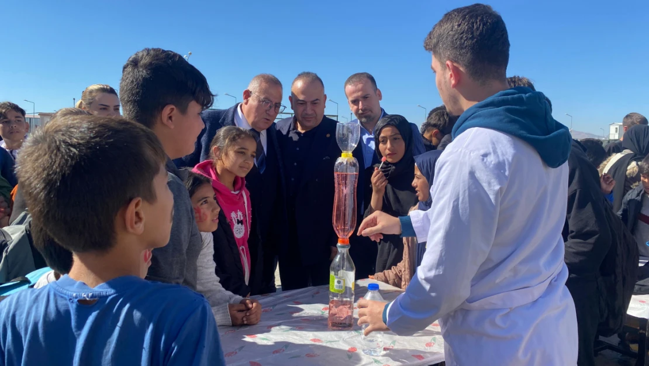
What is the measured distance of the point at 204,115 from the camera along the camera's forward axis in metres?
3.79

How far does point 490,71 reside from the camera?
143cm

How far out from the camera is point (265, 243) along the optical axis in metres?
3.67

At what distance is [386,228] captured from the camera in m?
2.05

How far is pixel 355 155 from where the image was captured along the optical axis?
3852 millimetres

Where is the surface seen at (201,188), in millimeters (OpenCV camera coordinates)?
(-656, 28, 2250)

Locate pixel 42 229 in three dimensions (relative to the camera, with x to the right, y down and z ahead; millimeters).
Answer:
(-703, 115, 1051)

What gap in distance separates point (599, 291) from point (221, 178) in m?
2.57

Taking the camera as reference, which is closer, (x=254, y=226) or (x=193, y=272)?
(x=193, y=272)

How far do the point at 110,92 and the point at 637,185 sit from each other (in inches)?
239

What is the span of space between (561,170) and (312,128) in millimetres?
2568

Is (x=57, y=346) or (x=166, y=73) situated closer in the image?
(x=57, y=346)

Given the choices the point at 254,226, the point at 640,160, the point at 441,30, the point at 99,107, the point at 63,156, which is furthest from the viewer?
the point at 640,160

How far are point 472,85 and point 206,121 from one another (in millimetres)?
2776

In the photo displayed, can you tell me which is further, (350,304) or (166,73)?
(350,304)

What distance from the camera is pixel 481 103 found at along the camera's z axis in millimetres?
1378

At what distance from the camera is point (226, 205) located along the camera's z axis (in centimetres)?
282

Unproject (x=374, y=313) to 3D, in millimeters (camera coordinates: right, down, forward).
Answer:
(190, 494, 1606)

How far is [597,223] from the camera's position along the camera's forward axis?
2482 mm

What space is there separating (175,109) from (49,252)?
68 centimetres

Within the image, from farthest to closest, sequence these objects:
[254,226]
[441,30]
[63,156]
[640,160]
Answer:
1. [640,160]
2. [254,226]
3. [441,30]
4. [63,156]

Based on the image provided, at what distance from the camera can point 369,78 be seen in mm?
4586

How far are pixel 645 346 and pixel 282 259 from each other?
3001mm
